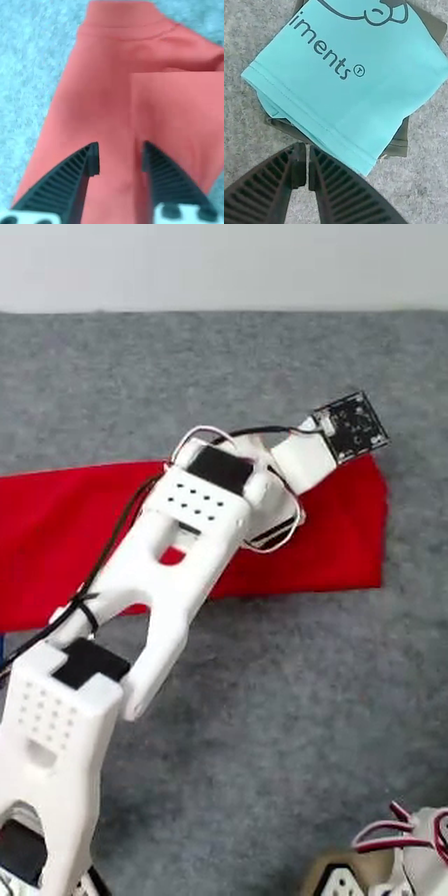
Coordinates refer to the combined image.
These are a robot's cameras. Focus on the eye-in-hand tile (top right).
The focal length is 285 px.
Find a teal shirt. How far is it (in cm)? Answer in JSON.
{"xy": [353, 60], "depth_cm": 27.2}
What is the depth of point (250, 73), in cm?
24.1
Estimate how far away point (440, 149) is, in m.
0.346
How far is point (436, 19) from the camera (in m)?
0.311
